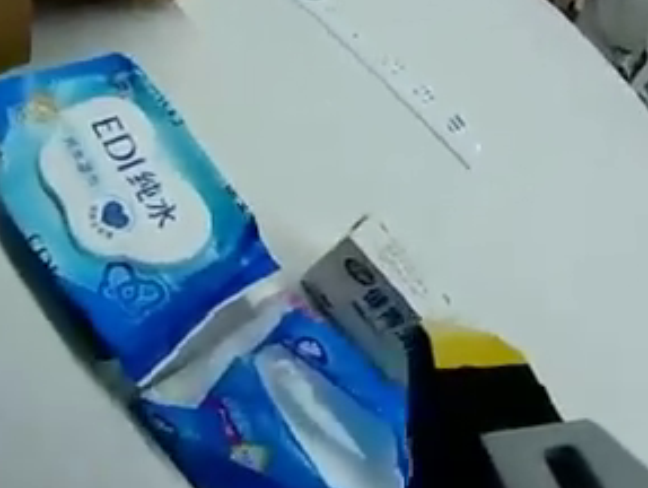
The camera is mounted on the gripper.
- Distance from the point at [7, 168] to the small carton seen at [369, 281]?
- 8.0 in
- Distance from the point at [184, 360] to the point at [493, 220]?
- 11.6 in
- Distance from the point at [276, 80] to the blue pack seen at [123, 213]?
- 7.7 in
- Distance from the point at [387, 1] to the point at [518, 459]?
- 21.2 in
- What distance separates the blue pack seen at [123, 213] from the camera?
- 8.9 in
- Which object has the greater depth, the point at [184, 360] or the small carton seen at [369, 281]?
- the small carton seen at [369, 281]
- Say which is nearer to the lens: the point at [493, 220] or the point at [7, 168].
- the point at [7, 168]
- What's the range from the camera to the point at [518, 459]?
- 2.9 in
